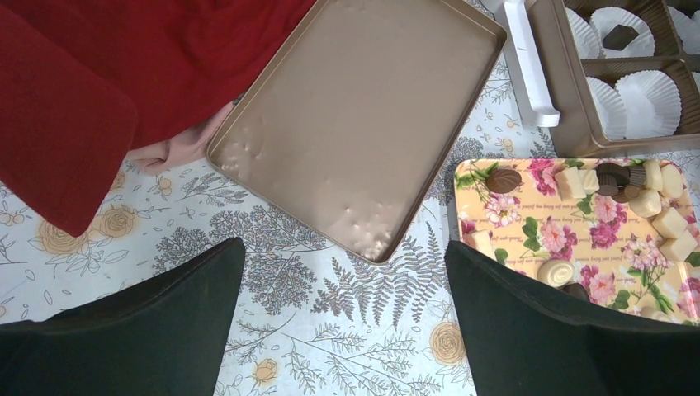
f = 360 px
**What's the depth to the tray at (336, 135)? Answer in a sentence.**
The distance between the lens and the tray at (336, 135) is 366 mm.

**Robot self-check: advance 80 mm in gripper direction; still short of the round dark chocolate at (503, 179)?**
Yes

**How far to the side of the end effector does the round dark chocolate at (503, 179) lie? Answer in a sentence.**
Lining my fingers up with the round dark chocolate at (503, 179) takes a sideways move of 161 mm to the right.

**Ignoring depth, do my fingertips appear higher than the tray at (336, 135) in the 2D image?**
No.

